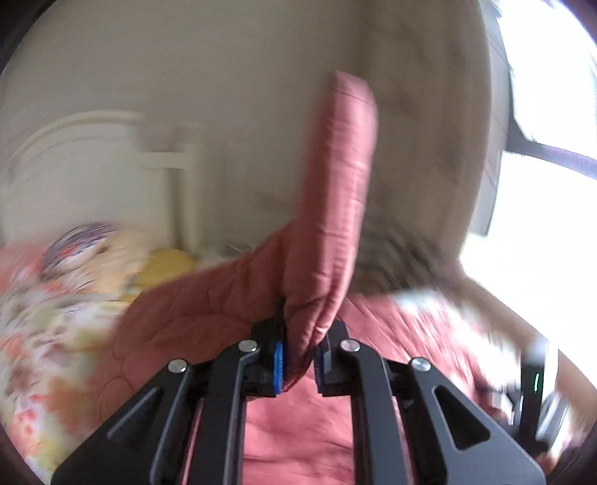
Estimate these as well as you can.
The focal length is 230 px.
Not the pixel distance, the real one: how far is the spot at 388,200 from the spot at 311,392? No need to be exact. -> 713mm
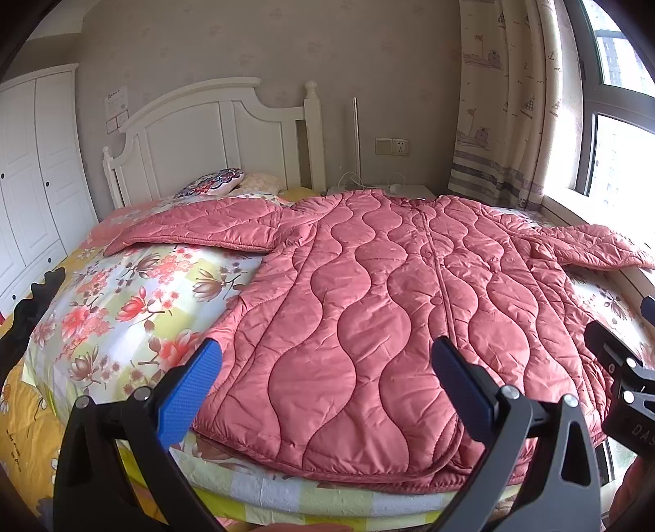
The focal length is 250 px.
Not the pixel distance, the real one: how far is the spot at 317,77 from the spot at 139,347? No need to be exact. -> 1268mm
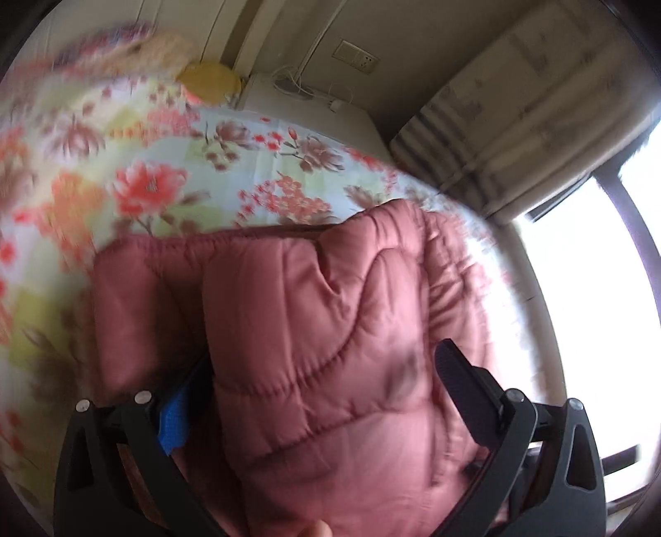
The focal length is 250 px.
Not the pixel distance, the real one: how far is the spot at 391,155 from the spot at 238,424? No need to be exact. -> 953mm
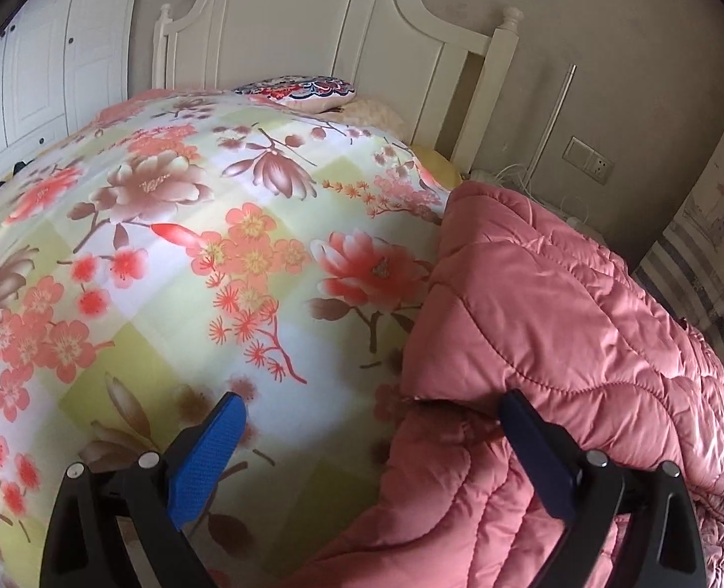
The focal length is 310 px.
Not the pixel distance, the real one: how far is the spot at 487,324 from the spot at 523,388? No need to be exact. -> 30mm
